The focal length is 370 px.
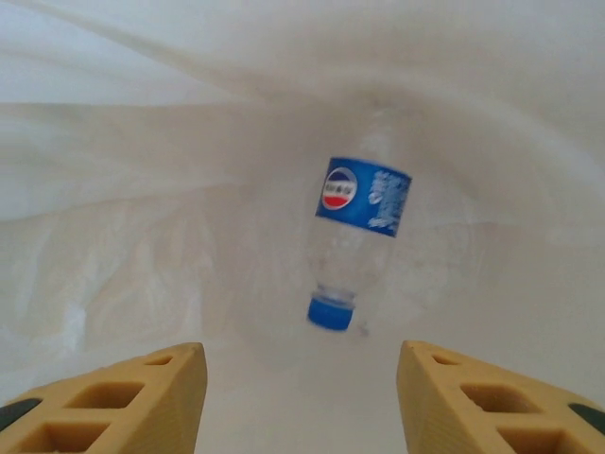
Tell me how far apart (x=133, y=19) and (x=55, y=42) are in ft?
0.08

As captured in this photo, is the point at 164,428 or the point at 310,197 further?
the point at 310,197

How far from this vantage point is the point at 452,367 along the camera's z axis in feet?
0.25

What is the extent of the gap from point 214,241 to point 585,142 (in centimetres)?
22.9

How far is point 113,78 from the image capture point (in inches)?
5.23

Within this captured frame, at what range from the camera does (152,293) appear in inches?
8.45

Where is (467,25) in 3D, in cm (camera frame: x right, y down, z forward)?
(6.9, -8.2, 15.2)

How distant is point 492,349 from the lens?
0.892 ft

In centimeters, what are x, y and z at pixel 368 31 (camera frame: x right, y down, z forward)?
(3.1, -8.8, 16.9)

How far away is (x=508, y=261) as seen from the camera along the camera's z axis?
0.872ft

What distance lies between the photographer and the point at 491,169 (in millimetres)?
237

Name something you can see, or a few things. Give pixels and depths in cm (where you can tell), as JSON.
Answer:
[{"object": "blue-labelled bottle", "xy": [364, 236], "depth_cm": 25.9}, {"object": "translucent liner", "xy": [142, 189]}]

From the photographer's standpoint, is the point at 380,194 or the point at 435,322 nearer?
the point at 380,194

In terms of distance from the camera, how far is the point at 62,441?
60mm

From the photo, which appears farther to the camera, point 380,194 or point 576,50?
point 380,194

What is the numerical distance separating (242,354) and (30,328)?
0.553 feet

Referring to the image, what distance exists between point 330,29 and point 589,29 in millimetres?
96

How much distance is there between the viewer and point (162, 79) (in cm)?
15.2
